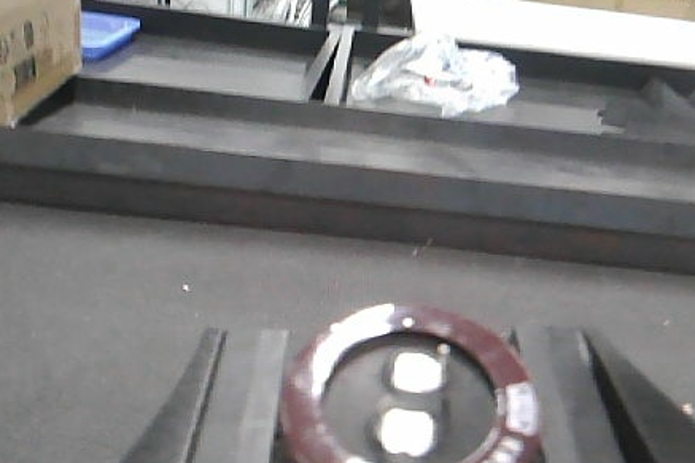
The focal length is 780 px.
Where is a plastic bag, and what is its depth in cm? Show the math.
Location: (425, 70)
Endpoints: (374, 62), (518, 90)
Apparent size = sqrt((518 - 374)**2 + (90 - 62)**2) = 147 px
Actual size ~ 28.3 cm
Distance = focal length * actual size / apparent size = 780 * 28.3 / 147 = 150.2 cm
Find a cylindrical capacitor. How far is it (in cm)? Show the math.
Location: (411, 416)
Endpoints: (283, 441), (538, 441)
Apparent size = 538 - 283 = 255 px
Actual size ~ 2.8 cm
Distance = focal length * actual size / apparent size = 780 * 2.8 / 255 = 8.6 cm
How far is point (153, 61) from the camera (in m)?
1.53
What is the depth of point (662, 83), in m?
1.71
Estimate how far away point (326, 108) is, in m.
1.00
